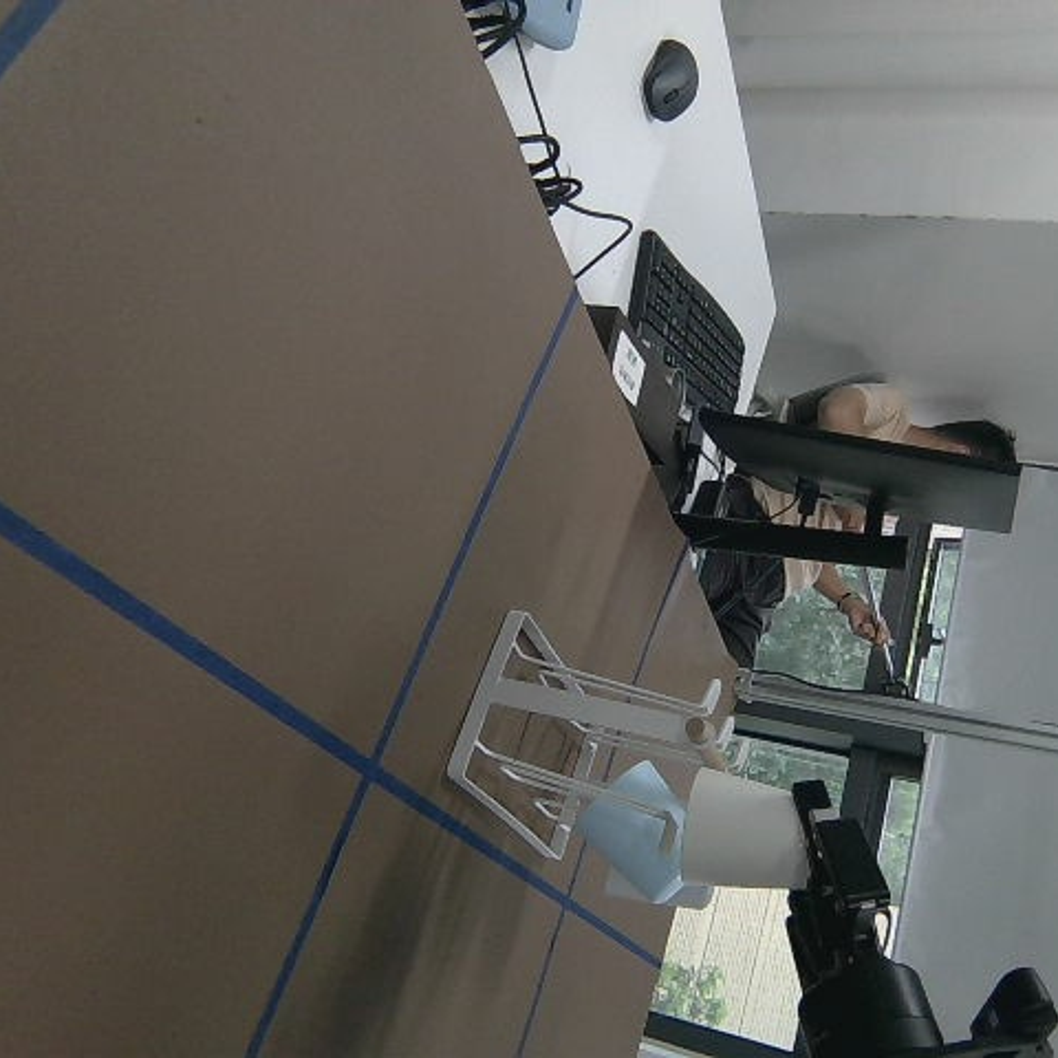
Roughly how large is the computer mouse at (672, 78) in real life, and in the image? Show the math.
Real size ~ 8.8 cm
Edge pixels: (654, 116), (687, 49)
Apparent size = sqrt((687 - 654)**2 + (116 - 49)**2) = 75 px
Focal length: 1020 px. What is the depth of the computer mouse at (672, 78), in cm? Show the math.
Distance = focal length * real size / apparent size = 1020 * 8.8 / 75 = 119.7 cm
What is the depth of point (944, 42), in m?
2.357
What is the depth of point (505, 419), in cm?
72.4
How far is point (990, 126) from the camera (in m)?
2.325
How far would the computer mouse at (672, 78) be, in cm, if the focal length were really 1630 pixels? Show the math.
Distance = focal length * real size / apparent size = 1630 * 8.8 / 75 = 191.3 cm
